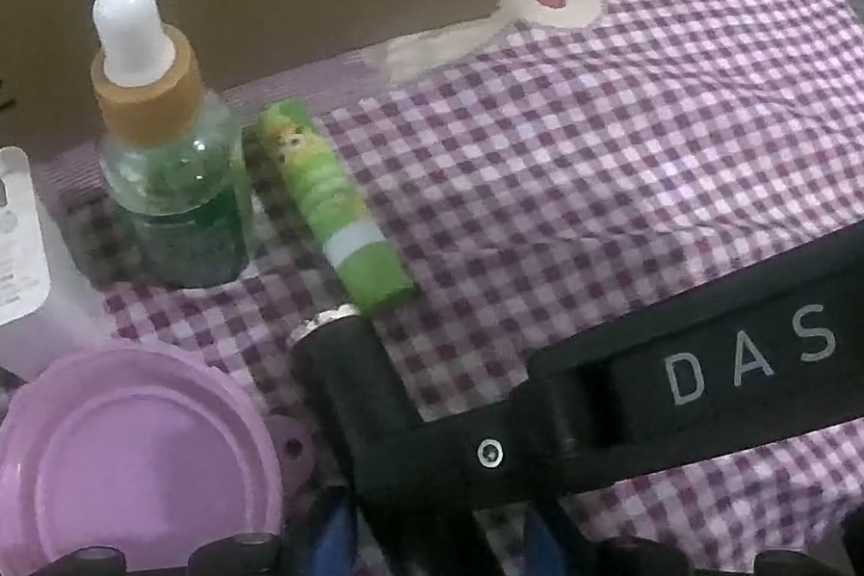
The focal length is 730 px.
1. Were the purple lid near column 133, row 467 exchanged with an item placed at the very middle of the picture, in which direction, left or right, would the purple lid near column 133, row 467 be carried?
right
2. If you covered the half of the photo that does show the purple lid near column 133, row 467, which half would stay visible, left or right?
right
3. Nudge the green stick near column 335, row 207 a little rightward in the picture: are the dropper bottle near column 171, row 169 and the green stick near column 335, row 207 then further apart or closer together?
further apart
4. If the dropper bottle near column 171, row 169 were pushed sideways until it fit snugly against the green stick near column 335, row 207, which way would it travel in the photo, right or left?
right
